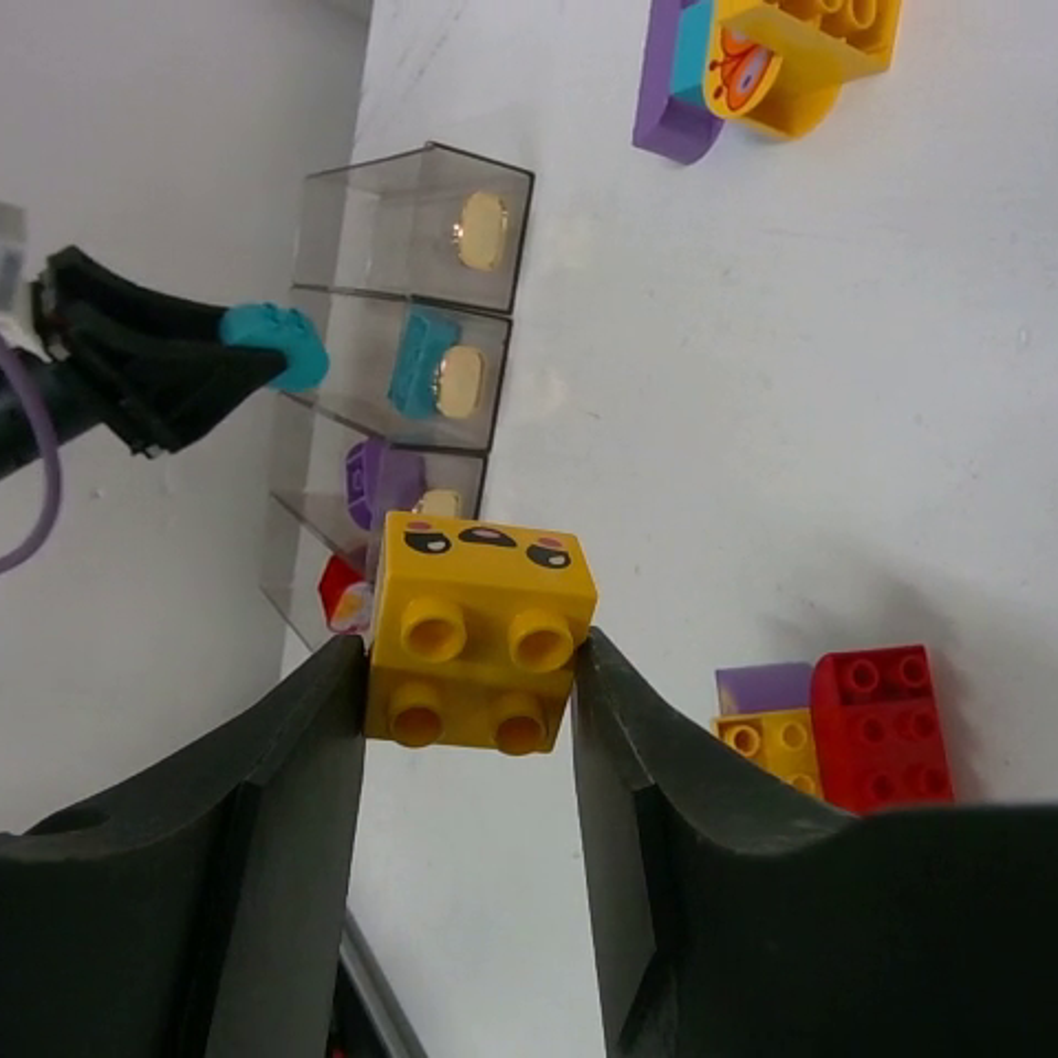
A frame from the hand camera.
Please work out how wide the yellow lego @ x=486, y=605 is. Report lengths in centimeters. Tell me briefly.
In reality, the yellow lego @ x=486, y=605 is 2.9 centimeters wide.
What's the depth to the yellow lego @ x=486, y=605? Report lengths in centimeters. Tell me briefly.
The yellow lego @ x=486, y=605 lies at roughly 12.8 centimeters from the camera.
